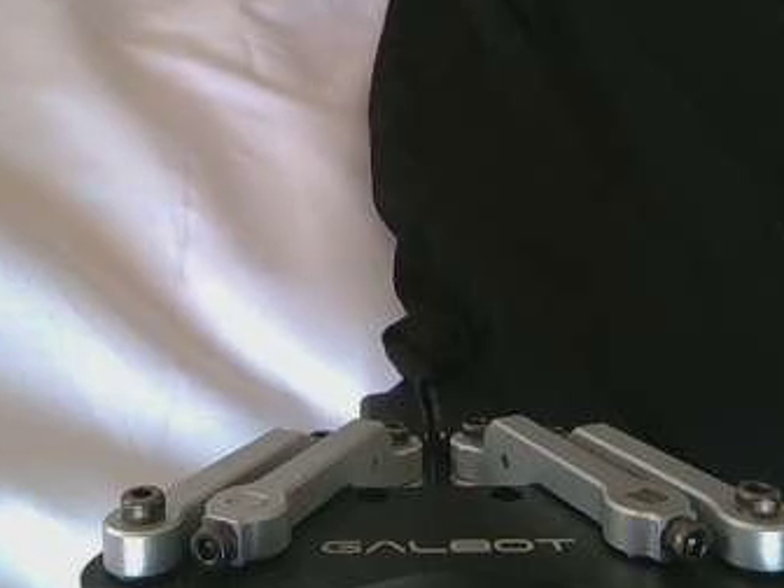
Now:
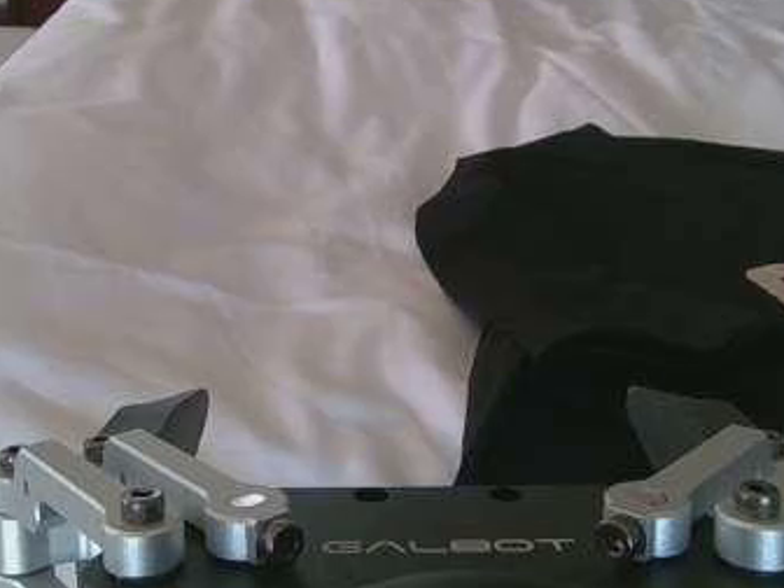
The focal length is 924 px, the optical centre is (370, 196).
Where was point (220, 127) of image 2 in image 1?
out of view
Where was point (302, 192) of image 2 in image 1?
out of view
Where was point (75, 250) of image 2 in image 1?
out of view
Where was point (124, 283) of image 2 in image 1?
out of view
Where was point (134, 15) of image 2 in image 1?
out of view
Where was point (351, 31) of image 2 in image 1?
out of view
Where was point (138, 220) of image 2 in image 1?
out of view
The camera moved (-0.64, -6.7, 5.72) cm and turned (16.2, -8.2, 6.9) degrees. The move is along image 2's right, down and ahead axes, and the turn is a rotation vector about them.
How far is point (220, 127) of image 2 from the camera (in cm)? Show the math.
Match in image 1: out of view, so can't triangulate
Estimated depth ≈ 60.4 cm
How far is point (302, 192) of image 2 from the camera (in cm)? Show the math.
Match in image 1: out of view, so can't triangulate
Estimated depth ≈ 52.7 cm
